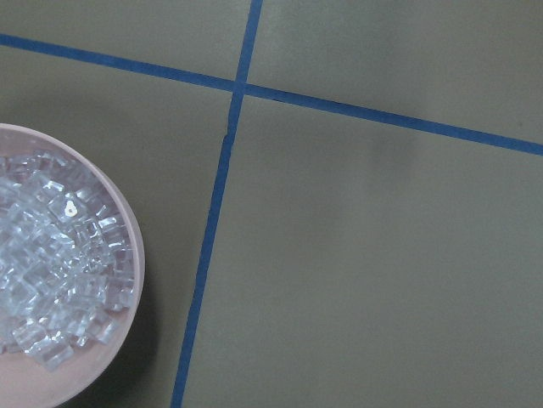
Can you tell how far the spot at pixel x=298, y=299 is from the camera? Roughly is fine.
around 36 cm
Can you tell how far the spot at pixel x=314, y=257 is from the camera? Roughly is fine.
around 36 cm
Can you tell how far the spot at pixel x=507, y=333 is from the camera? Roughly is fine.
around 37 cm
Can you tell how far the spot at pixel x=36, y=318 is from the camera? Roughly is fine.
around 30 cm
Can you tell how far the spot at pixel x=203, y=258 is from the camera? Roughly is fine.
around 36 cm
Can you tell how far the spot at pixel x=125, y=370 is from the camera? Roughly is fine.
around 36 cm
